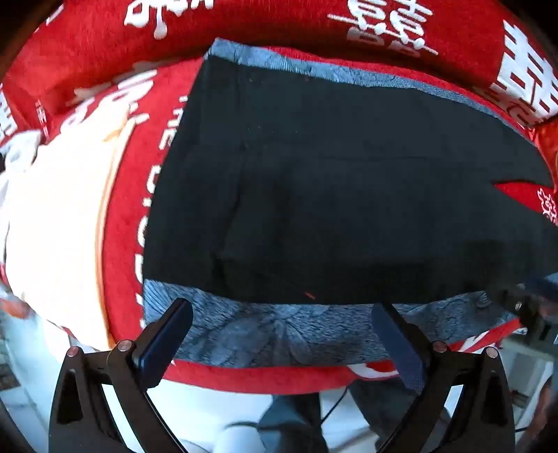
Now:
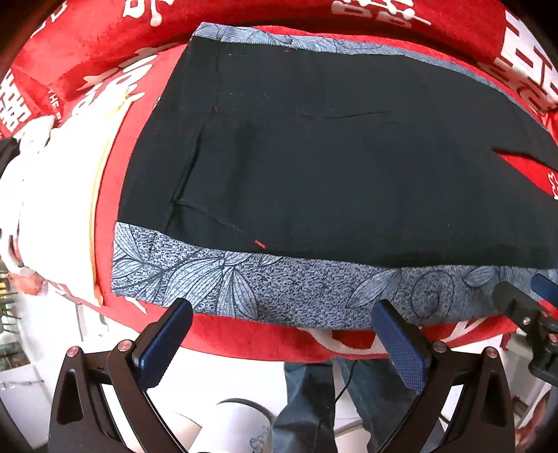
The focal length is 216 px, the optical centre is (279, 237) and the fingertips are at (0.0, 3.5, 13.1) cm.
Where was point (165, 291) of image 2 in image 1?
[211, 350]
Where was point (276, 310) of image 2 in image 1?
[329, 354]
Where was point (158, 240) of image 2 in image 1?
[200, 299]
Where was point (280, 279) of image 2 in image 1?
[332, 327]
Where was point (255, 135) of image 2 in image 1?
[290, 175]
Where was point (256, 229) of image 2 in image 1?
[304, 280]
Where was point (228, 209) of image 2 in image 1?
[274, 261]
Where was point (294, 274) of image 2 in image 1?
[344, 320]
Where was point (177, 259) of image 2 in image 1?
[224, 317]
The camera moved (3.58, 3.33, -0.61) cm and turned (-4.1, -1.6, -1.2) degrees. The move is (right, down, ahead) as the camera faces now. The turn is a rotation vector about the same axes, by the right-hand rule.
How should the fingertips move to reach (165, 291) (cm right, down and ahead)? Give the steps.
Match in image 1: (211, 350)
Lens distortion: too large to triangulate
Depth by eye: about 14.2 cm
Right of the camera: about -8.6 cm
Down from the camera: about 4.1 cm
Offset = (right, down, depth) - fingertips = (-8.6, 4.1, 14.2) - (0.0, 3.5, 13.1) = (-8.6, 0.6, 1.1) cm
Would closing now pinch that exact spot? no
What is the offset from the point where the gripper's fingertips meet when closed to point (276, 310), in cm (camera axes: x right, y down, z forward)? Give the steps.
Match in image 1: (329, 354)
Lens distortion: too large to triangulate
Depth by eye: about 14.4 cm
Right of the camera: about -0.2 cm
Down from the camera: about 5.1 cm
Offset = (right, down, depth) - fingertips = (-0.2, 5.1, 14.4) - (0.0, 3.5, 13.1) = (-0.2, 1.6, 1.3) cm
Would closing now pinch that exact spot? no
